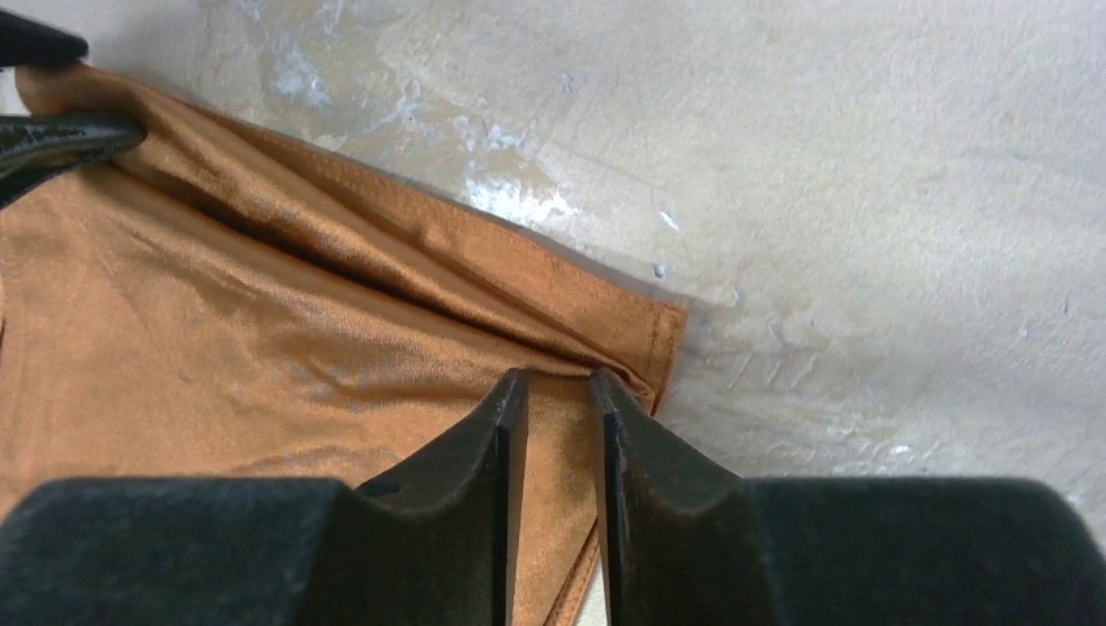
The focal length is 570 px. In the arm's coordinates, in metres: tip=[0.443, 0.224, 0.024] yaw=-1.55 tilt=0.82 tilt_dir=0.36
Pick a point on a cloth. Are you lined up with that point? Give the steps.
Cloth: pixel (270, 313)
Going straight down, the gripper lands at: (561, 377)
Gap right in the picture ≈ -0.097 m
Gap up in the picture ≈ 0.014 m
Picture right, in the arm's axes = (cos(yaw), sin(yaw)) = (cos(-1.55), sin(-1.55)) = (0.021, -1.000)
Picture up, in the arm's axes = (-sin(yaw), cos(yaw)) = (1.000, 0.021)
Move = gap right × picture right + gap up × picture up = -0.097 × (0.021, -1.000) + 0.014 × (1.000, 0.021) = (0.012, 0.097) m
Goal = tip + move = (0.443, 0.224) + (0.012, 0.097) = (0.455, 0.321) m
Length of the move = √(0.012² + 0.097²) = 0.098 m
Lined up (within 0.02 m)? 0.098 ≥ 0.02, so no
